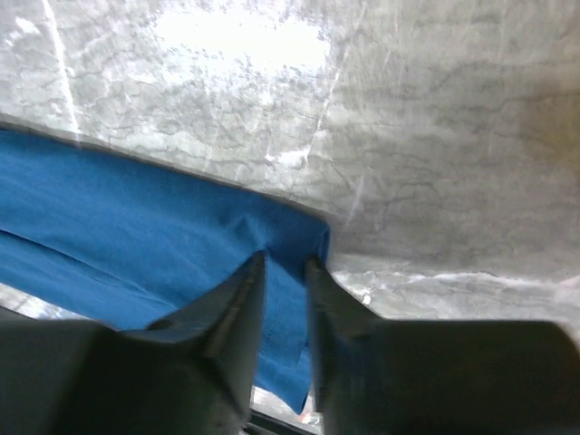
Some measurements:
Q: Distance, the surface at x=440, y=164 to the surface at x=13, y=140?
A) 4 cm
B) 19 cm
C) 9 cm
A: B
Q: Depth reading at the surface at x=440, y=164?
A) 11 cm
B) 16 cm
C) 25 cm
D) 38 cm
A: A
Q: Tell me the distance between the camera and the surface at x=10, y=232.
A) 24 cm
B) 48 cm
A: A
Q: is the surface at x=456, y=368 behind the surface at x=116, y=300 depth-wise
A) Yes
B) No
A: B
